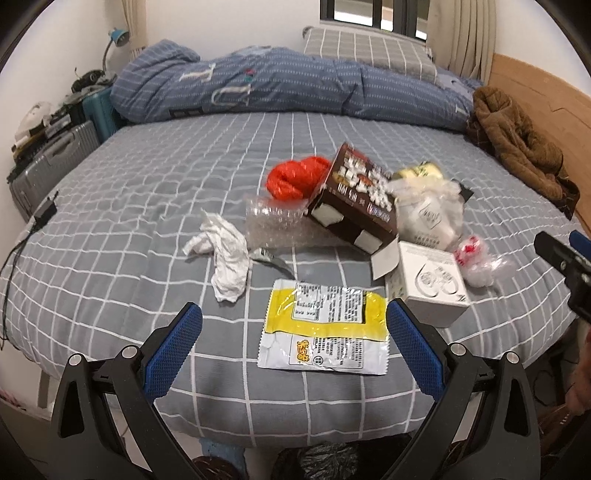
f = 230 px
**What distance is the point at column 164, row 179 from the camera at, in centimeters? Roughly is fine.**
37 cm.

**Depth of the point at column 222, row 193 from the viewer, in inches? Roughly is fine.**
13 in.

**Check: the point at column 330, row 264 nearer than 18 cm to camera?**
No.

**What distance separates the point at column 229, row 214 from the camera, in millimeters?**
299 mm.

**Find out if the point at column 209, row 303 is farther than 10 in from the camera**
No.

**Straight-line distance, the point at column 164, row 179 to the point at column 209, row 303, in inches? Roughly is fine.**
12 in.

